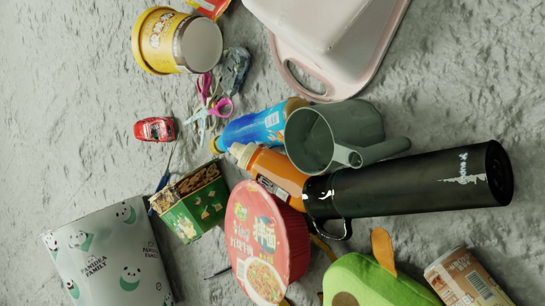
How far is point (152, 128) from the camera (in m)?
1.050
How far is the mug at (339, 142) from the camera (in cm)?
65.9
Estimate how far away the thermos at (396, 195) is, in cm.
62.0
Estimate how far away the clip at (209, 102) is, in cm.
93.0
